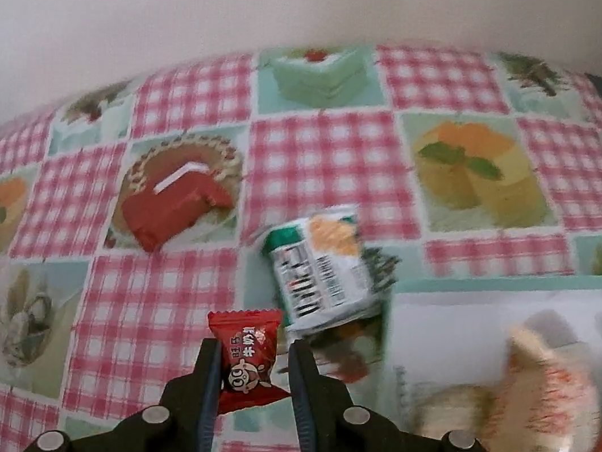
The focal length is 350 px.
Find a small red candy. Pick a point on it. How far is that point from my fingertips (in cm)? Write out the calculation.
Where the fingertips would meet: pixel (253, 352), depth ~ 12.9 cm
Small red candy: pixel (246, 334), depth ~ 12.6 cm
Forward = object depth - fingertip depth = 12.6 - 12.9 = -0.3 cm
Right of the fingertips ~ -0.3 cm
Down from the fingertips ~ -0.8 cm
Total distance = sqrt(forward**2 + right**2 + down**2) = sqrt((-0.3)**2 + (-0.3)**2 + (-0.8)**2) = 0.9 cm
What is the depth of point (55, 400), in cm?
21.2
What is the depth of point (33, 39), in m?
0.329
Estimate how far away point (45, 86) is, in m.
0.396
